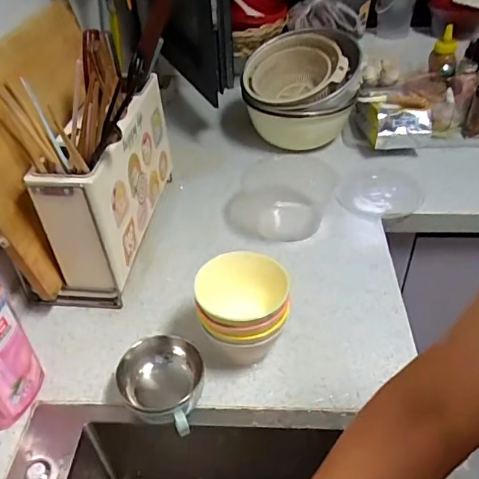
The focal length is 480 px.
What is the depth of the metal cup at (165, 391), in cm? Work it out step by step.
Opposite edges: (180, 337), (180, 435)
Physical size ≈ 12.5 cm
Apparent size = 435 - 337 = 98 px
Depth = focal length · physical size / apparent size = 480 · 12.5 / 98 = 61.2 cm
